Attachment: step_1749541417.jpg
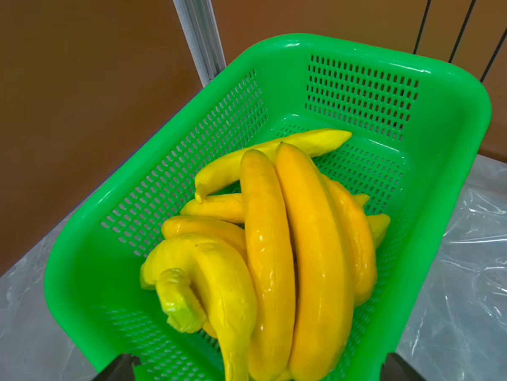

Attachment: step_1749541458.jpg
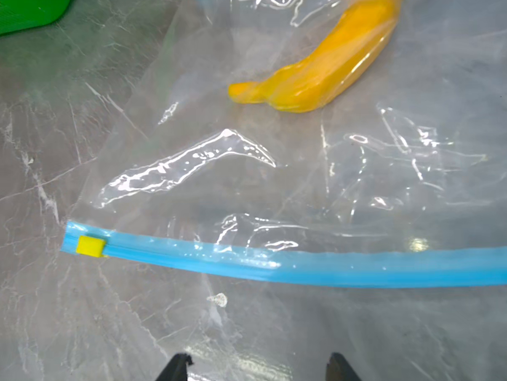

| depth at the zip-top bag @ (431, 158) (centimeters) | 15.9 |
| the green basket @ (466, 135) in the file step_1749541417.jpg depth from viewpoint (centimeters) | 23.5 |
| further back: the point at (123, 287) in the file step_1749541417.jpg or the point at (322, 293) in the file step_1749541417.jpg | point at (123, 287) in the file step_1749541417.jpg |
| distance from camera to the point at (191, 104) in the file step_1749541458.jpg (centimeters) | 23.7 |
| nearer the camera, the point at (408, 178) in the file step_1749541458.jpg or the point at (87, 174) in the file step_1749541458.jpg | point at (408, 178) in the file step_1749541458.jpg |
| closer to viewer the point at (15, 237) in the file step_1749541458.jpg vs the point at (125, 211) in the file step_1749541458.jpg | point at (125, 211) in the file step_1749541458.jpg |
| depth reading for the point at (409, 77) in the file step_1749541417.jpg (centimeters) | 30.0 |
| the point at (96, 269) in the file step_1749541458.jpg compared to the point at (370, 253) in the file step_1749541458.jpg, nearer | point at (370, 253) in the file step_1749541458.jpg |
